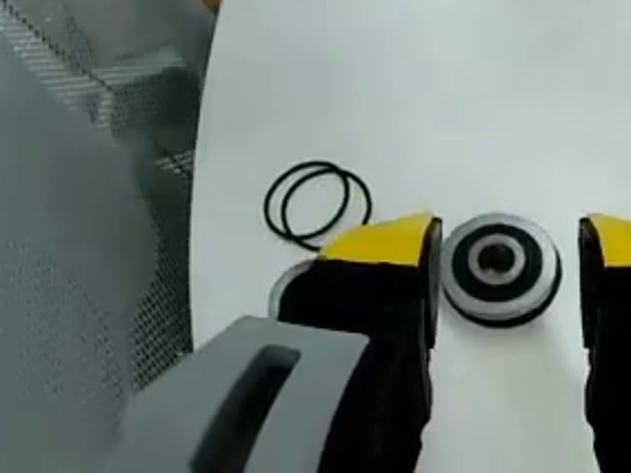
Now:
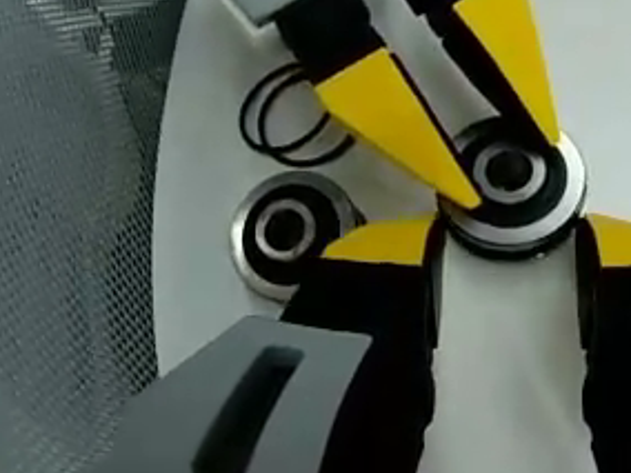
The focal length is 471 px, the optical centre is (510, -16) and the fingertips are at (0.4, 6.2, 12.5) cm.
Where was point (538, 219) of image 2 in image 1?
[524, 292]
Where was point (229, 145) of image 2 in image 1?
[257, 228]
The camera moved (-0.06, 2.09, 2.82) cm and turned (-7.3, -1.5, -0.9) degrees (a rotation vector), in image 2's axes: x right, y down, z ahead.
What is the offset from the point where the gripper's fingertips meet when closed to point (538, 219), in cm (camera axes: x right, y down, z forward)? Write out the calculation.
Match in image 1: (524, 292)
Lens distortion: too large to triangulate
Estimated depth ≈ 11.1 cm
Right of the camera ≈ 0.7 cm
Down from the camera ≈ 6.1 cm
Offset = (right, down, depth) − fingertips = (0.7, 6.1, 11.1) − (0.4, 6.2, 12.5) = (0.3, -0.1, -1.4) cm
Between the fingers? yes
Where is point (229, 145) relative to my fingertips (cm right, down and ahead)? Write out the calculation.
Match in image 1: (257, 228)
Lens distortion: too large to triangulate
Estimated depth ≈ 14.8 cm
Right of the camera ≈ -10.6 cm
Down from the camera ≈ 6.1 cm
Offset = (right, down, depth) − fingertips = (-10.6, 6.1, 14.8) − (0.4, 6.2, 12.5) = (-11.0, -0.1, 2.3) cm
Between the fingers? no
